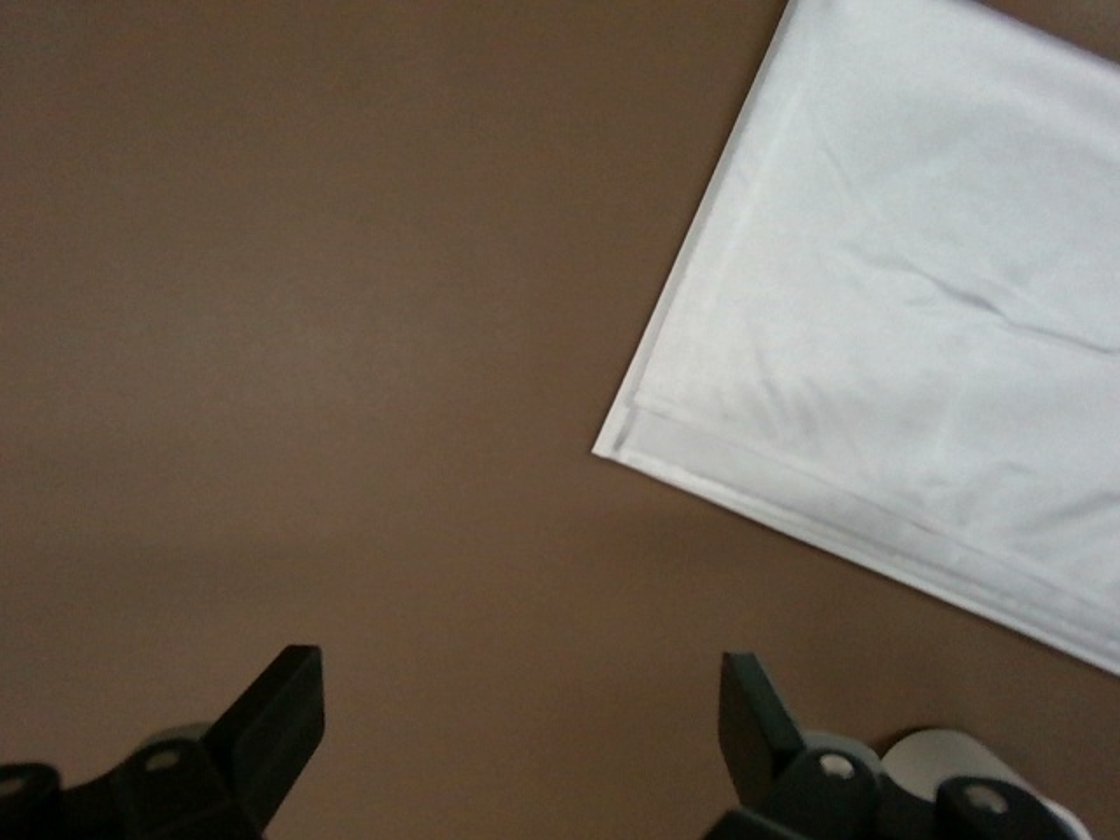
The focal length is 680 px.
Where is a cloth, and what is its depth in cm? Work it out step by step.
Pixel: (910, 315)
Edges: (856, 560), (1072, 50)
Size in pixels = √((1072 − 856)² + (560 − 50)²) = 554 px
Actual size ≈ 35.4 cm
Depth = focal length × actual size ÷ size in pixels = 680 × 35.4 ÷ 554 = 43.5 cm
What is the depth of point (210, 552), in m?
0.450
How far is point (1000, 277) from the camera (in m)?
0.440
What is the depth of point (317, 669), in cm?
15.0
